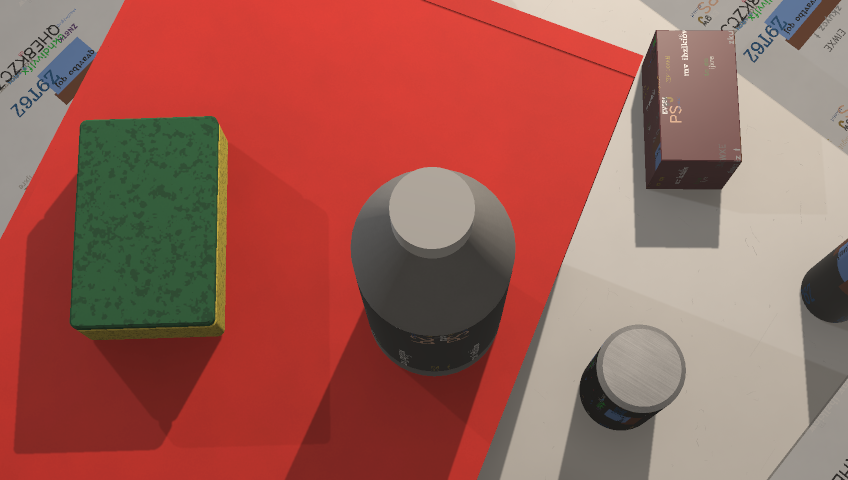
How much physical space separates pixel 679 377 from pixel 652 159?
0.217 metres

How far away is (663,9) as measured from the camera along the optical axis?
1810mm

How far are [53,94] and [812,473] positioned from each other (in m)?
1.220

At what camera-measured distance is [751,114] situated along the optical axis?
106.0cm

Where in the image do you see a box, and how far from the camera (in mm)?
(691, 110), 981 mm

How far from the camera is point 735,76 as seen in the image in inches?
38.94

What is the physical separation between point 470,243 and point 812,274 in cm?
62.8

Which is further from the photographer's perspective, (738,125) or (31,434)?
(738,125)

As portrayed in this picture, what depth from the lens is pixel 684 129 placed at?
0.977 metres

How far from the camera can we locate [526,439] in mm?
987

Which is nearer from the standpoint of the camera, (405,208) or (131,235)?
(405,208)

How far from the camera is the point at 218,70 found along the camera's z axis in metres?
0.615

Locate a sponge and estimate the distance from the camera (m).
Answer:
[150, 229], 0.559 m

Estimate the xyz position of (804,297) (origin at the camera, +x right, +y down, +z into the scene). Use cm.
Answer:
(32.0, 4.8, 100.4)

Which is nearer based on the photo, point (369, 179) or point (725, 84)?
point (369, 179)

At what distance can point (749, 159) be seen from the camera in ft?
3.442

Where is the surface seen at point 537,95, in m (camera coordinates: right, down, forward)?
(0.058, -0.074, 0.609)

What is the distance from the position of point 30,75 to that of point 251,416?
1.371 metres

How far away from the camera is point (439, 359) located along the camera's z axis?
1.726 feet
